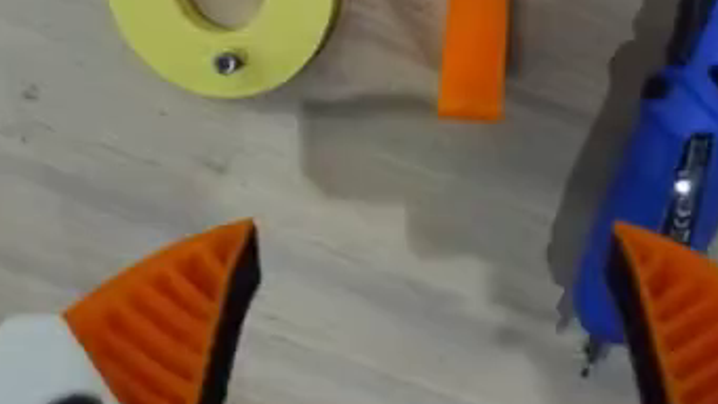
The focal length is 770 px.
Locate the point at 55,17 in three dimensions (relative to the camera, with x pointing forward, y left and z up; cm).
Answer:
(33.0, 12.6, 7.7)

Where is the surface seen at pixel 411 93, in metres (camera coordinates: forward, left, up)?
(0.324, -0.022, 0.046)

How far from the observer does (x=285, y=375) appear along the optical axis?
38.3 centimetres

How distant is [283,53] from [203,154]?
0.213 ft

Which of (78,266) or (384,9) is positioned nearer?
(384,9)

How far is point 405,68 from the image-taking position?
32.0 cm

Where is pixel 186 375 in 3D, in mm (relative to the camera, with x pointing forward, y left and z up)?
(158, 34, -35)

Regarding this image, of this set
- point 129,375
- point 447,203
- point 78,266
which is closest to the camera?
point 129,375

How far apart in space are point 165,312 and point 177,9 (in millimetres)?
171

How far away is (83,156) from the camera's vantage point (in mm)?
352

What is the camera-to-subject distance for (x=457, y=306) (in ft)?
1.174

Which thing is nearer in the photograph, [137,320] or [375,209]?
[137,320]

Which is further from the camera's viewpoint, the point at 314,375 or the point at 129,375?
the point at 314,375

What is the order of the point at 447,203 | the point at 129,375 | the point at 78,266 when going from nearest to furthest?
the point at 129,375, the point at 447,203, the point at 78,266

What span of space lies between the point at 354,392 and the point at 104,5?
0.694ft

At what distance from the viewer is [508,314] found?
0.357 m

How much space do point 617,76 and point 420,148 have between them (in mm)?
88

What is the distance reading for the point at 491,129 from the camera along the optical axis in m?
0.326

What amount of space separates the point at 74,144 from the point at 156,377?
0.220 m

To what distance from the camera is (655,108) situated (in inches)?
11.06

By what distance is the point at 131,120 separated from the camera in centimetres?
34.3

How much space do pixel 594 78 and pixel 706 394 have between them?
22.6 cm

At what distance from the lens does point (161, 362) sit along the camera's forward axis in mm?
161
